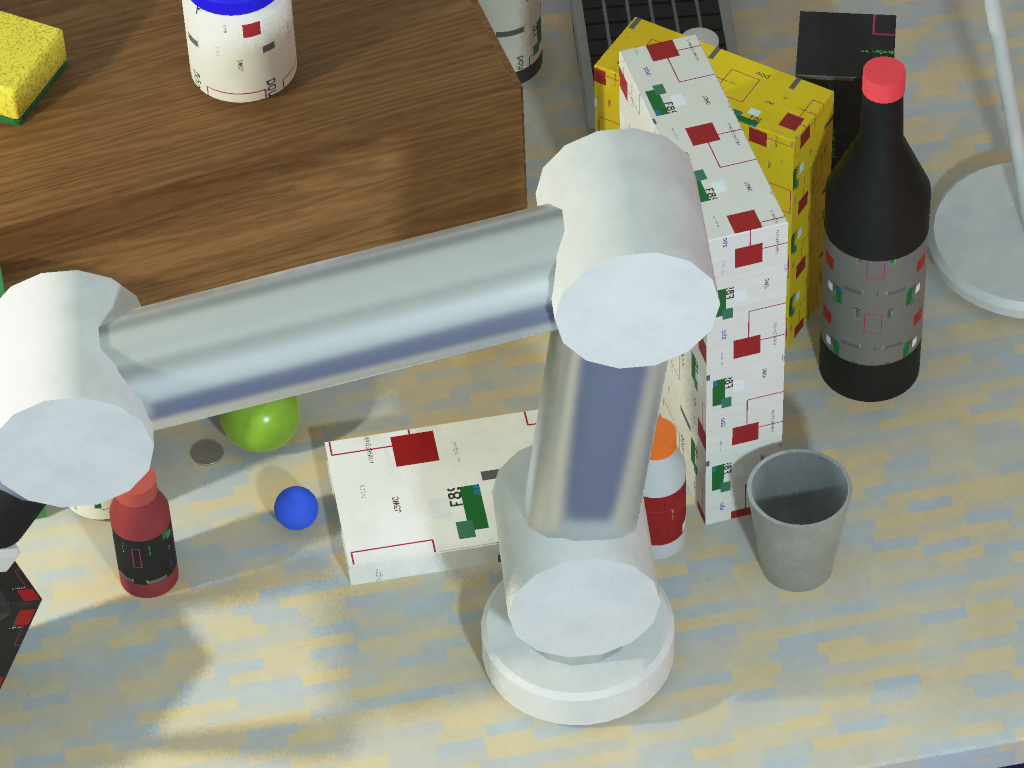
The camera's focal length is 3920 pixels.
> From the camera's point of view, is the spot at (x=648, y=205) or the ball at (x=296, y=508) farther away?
the ball at (x=296, y=508)
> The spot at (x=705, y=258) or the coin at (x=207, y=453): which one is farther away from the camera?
the coin at (x=207, y=453)
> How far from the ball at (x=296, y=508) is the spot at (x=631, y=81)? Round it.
0.4 meters
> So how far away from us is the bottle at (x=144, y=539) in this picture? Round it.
2.8 meters
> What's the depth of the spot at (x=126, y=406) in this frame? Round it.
2.5 meters
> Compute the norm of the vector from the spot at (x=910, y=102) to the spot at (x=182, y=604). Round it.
0.8 meters
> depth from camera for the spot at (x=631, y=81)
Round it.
2.8 meters
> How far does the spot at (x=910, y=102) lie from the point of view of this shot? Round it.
3.2 meters
